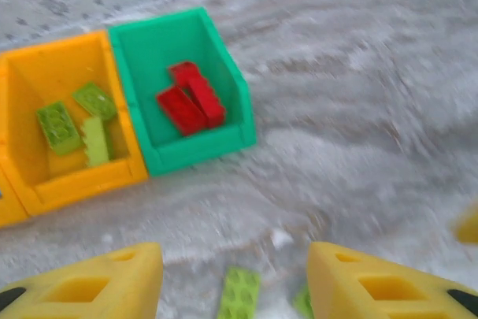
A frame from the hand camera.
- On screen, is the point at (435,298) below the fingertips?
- Yes.
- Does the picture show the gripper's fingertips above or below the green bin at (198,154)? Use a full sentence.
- In the picture, the gripper's fingertips are below the green bin at (198,154).
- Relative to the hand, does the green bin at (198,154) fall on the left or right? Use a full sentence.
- To center on the green bin at (198,154), the arm must translate left.
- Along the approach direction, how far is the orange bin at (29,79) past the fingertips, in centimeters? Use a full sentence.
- The forward offset of the orange bin at (29,79) from the gripper's fingertips along the approach axis is 29.2 centimeters.
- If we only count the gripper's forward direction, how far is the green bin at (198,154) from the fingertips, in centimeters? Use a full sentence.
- Along the tool axis, the green bin at (198,154) sits beyond the tool tip by 22.2 centimeters.
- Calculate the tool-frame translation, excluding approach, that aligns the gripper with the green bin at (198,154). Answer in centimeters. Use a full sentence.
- The in-plane displacement from the gripper axis to the green bin at (198,154) amounts to 3.7 centimeters to the left and 8.1 centimeters down.
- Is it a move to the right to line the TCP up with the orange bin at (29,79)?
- No
